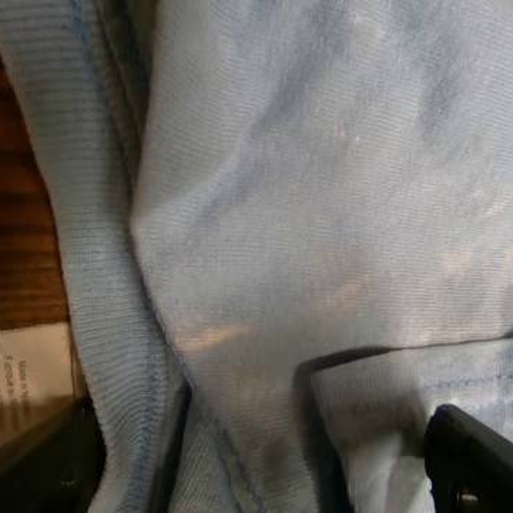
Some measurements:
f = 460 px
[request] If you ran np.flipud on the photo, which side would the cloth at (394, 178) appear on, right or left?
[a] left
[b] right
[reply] [b]
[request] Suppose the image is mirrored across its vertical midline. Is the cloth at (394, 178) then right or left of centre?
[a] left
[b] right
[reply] [a]
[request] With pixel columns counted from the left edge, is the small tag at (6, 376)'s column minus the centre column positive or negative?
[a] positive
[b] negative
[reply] [b]
